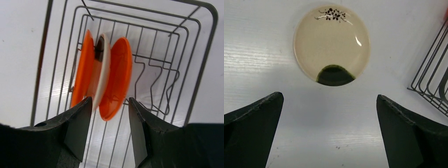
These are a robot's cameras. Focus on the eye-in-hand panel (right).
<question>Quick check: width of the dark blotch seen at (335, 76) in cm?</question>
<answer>4.0 cm</answer>
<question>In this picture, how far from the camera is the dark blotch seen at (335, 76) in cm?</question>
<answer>32.9 cm</answer>
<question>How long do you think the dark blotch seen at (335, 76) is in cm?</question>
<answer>6.8 cm</answer>
